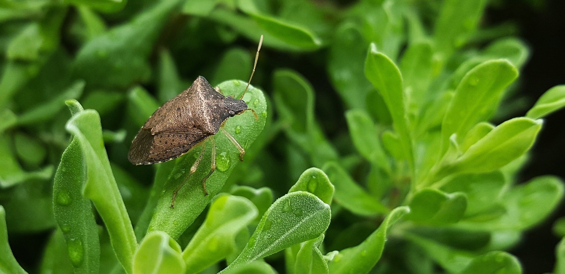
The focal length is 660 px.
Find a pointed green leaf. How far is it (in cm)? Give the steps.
Location: (390, 93)
Edges: (372, 43), (412, 163)
Size in the image = √((412 − 372)² + (163 − 43)²) = 126 px
Actual size ≈ 1.3 cm
Distance from the camera = focal length × actual size ÷ size in the image = 660 × 1.3 ÷ 126 = 6.8 cm
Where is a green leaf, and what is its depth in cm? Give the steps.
Location: (223, 162)
Edges: (162, 230), (260, 90)
Size in the image = √((260 − 162)² + (230 − 90)²) = 171 px
Actual size ≈ 1.6 cm
Distance from the camera = focal length × actual size ÷ size in the image = 660 × 1.6 ÷ 171 = 6.2 cm
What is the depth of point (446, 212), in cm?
6.7
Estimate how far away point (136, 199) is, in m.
0.076
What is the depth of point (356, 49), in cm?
8.7
